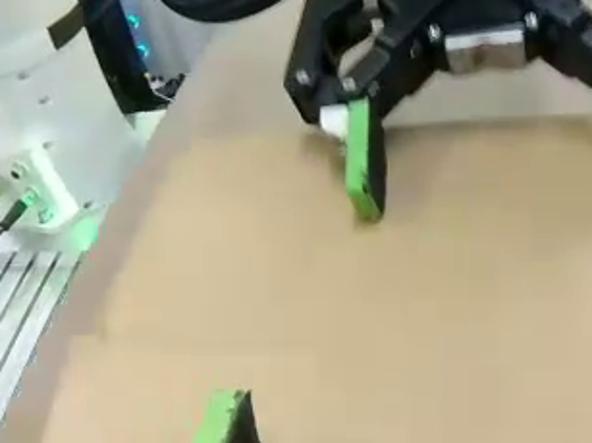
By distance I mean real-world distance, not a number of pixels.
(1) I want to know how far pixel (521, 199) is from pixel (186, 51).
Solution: Roughly 222.1cm.
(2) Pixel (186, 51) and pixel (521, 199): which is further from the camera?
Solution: Looks like pixel (186, 51).
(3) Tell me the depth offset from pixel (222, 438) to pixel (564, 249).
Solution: Pixel (564, 249) sits 8.7cm further back.
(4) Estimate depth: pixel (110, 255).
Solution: 43.4cm.
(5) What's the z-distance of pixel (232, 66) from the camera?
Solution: Roughly 58.5cm.
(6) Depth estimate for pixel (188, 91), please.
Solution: 57.0cm.
